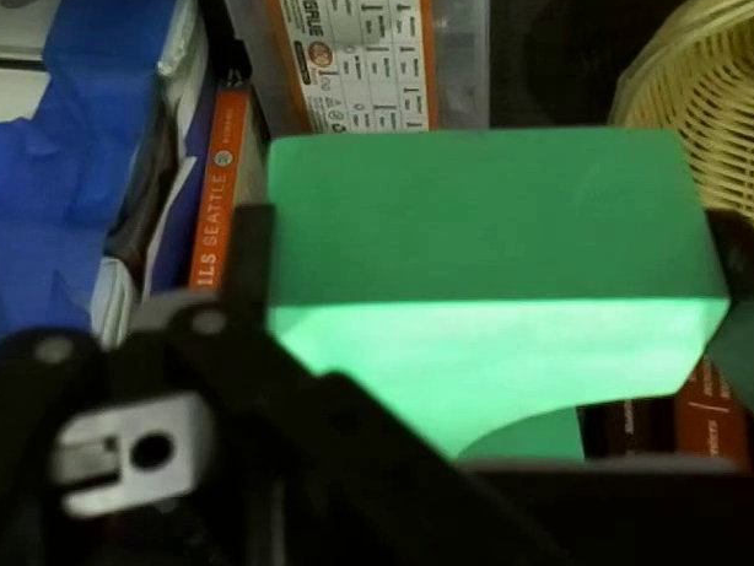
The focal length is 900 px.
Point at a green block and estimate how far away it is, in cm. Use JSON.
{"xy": [497, 280], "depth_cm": 14.0}
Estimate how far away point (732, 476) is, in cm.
9.5
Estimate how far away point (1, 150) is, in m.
0.332
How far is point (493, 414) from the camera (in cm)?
15.9
